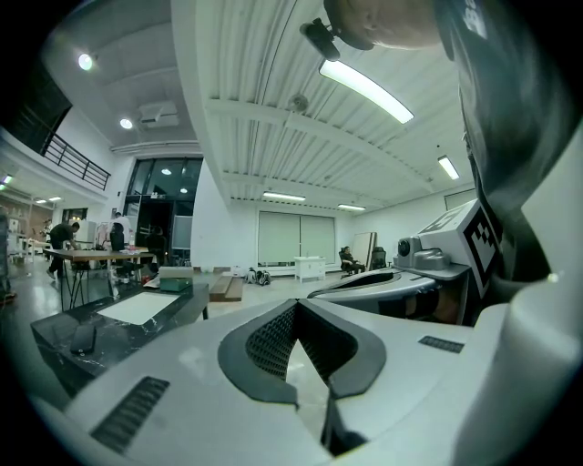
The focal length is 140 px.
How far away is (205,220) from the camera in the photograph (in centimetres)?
446.9

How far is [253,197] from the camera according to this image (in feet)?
15.48

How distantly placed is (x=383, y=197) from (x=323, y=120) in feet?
12.86

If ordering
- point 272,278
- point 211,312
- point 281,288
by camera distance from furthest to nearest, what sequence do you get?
point 272,278, point 281,288, point 211,312

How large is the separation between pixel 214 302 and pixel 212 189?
3976 millimetres

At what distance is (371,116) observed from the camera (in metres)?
1.45

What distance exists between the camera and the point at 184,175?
4.48 metres

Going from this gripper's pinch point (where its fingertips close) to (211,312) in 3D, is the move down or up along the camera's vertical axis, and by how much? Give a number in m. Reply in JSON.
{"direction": "down", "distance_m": 1.412}

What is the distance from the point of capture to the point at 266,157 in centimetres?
257.7

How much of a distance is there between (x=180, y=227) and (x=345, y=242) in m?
6.95

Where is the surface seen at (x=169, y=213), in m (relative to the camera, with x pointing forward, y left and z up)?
(4.321, 4.969, 0.785)

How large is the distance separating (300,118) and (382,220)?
16.307 ft

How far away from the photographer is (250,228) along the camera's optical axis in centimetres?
488.0

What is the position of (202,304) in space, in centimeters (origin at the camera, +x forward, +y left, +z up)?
(82.2, 67.0, -52.1)

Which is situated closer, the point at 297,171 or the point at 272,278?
the point at 297,171

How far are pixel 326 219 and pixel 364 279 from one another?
18.829 feet

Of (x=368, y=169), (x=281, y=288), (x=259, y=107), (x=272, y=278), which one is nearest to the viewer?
(x=259, y=107)

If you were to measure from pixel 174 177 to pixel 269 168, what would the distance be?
4582mm

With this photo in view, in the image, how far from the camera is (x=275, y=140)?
210.4 cm

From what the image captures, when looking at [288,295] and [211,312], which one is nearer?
[211,312]

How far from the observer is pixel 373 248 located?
16.223ft

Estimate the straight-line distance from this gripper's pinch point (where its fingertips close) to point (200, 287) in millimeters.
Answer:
1128

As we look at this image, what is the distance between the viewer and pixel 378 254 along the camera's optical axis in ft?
14.05

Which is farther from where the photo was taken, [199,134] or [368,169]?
[368,169]

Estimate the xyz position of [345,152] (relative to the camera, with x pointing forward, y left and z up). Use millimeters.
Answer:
(2369, -994, 1583)

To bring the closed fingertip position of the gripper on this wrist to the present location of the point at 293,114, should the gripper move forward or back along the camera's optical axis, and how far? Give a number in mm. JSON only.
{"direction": "forward", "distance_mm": 1397}

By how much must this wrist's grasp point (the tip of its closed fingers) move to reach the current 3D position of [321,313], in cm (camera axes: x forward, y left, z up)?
(-2.8, -0.9, 0.0)
